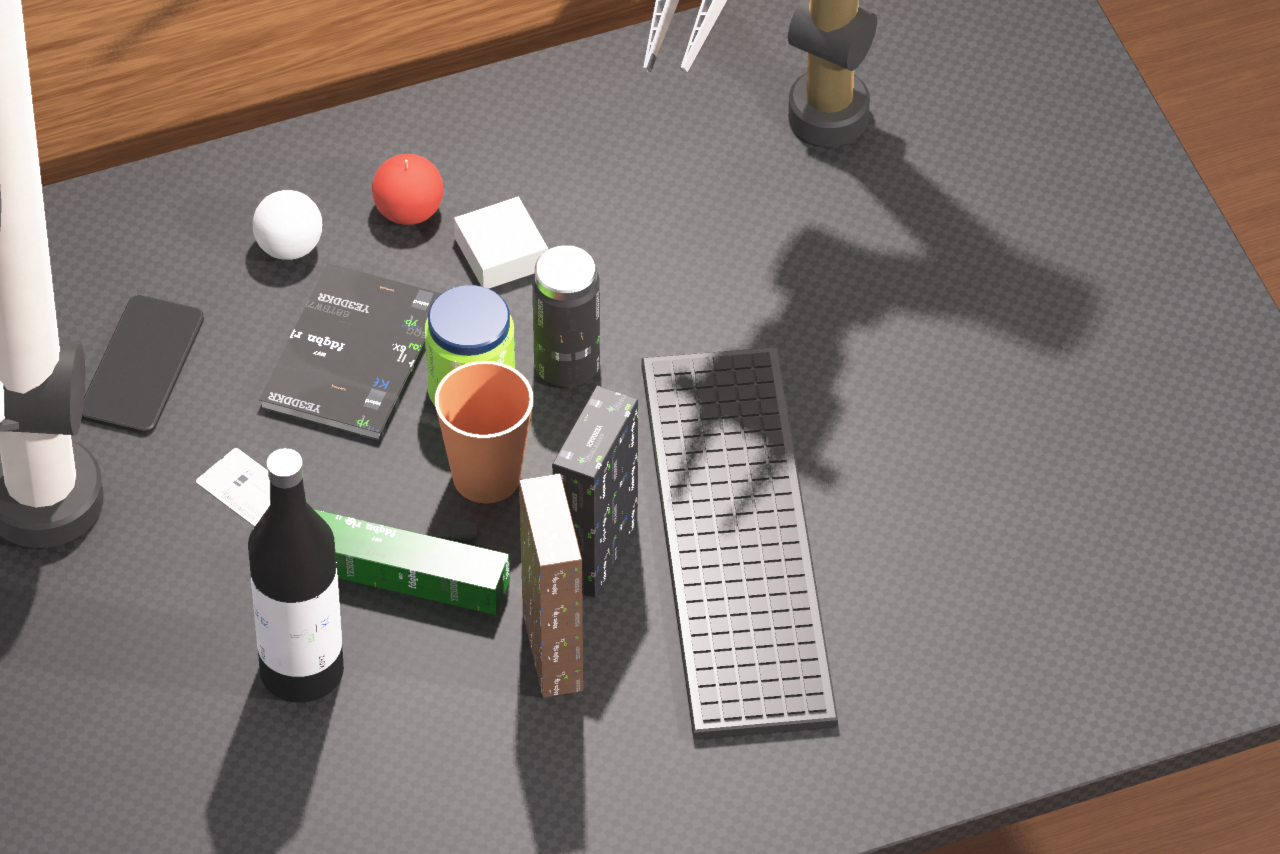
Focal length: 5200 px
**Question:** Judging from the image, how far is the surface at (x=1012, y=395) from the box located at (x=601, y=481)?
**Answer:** Roughly 47cm.

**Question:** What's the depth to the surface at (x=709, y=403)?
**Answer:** Roughly 487cm.

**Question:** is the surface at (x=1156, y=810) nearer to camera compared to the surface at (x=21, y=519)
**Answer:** No.

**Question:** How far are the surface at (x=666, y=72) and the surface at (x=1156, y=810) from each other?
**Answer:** Roughly 102cm.

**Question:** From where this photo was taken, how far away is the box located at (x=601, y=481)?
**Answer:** Roughly 463cm.

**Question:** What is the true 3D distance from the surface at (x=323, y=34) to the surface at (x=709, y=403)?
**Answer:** Roughly 61cm.

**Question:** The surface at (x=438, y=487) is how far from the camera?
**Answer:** Roughly 482cm.

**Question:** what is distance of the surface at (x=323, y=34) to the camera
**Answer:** Roughly 517cm.

